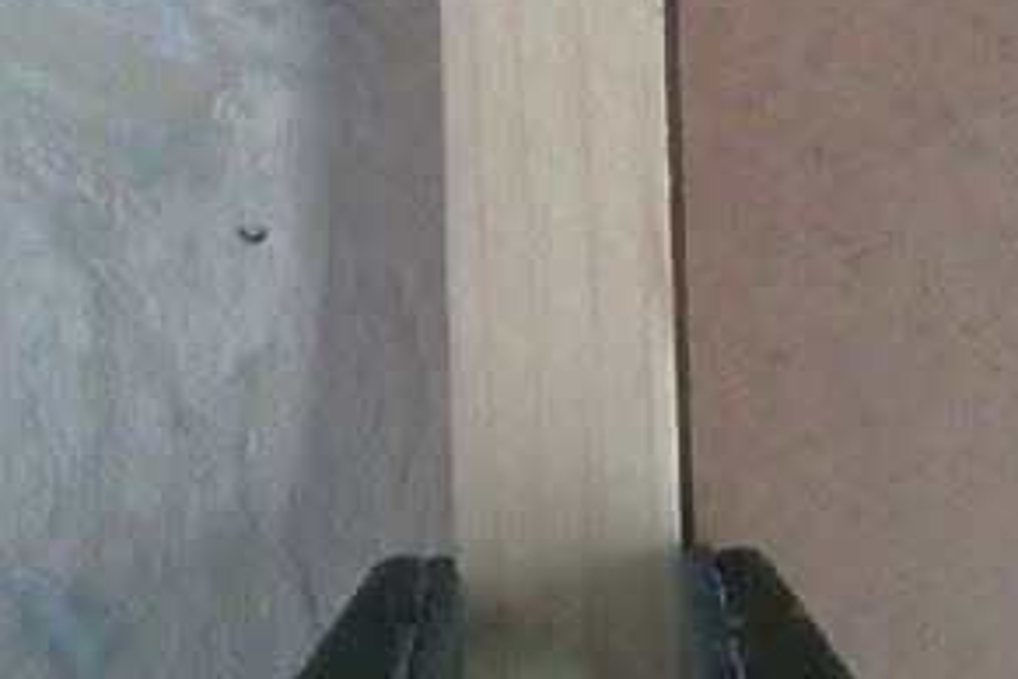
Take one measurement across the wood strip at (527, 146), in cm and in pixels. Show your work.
True size ~ 1.5 cm
Edge pixels: (448, 149), (665, 142)
Size in the image = sqrt((665 - 448)**2 + (149 - 142)**2) = 217 px
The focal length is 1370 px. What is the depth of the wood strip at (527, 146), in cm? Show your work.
Depth = focal length * true size / size in the image = 1370 * 1.5 / 217 = 9.5 cm
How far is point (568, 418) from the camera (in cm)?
9.1
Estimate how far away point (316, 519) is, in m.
0.105
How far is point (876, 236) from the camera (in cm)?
10.5
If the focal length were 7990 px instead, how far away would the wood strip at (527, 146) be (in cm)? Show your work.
Depth = focal length * true size / size in the image = 7990 * 1.5 / 217 = 55.2 cm
